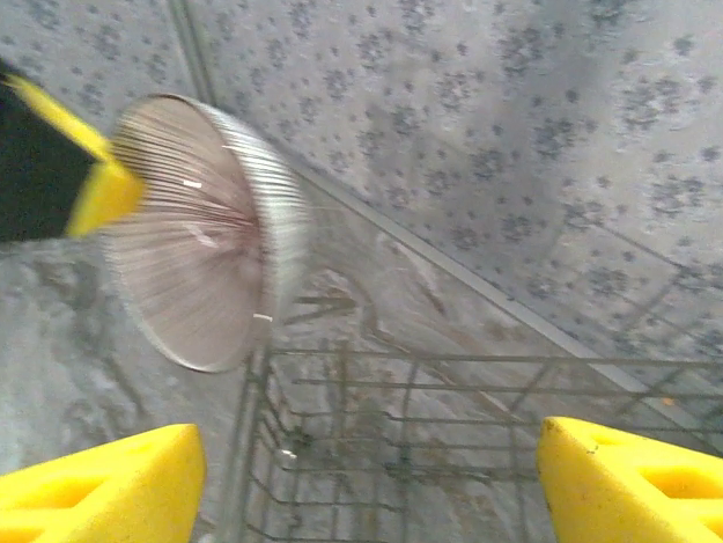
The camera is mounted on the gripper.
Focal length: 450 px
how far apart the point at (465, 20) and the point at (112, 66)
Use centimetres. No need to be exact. 55 cm.
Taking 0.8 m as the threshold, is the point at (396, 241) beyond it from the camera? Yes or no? No.
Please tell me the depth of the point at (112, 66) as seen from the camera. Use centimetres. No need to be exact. 69 cm.
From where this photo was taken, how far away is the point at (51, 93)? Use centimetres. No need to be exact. 64 cm.
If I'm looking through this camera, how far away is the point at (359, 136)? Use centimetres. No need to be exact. 62 cm.
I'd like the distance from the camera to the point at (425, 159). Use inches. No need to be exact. 22 in.
